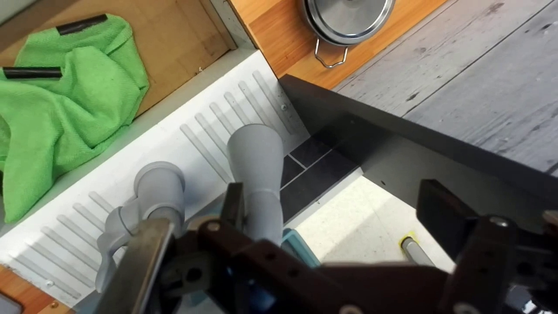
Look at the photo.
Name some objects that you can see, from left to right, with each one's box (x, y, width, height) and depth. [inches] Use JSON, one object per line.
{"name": "green cloth", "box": [0, 14, 149, 209], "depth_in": 13.1}
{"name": "cardboard box", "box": [0, 0, 235, 115], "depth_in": 15.1}
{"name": "metal pot", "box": [299, 0, 96, 68], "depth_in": 12.1}

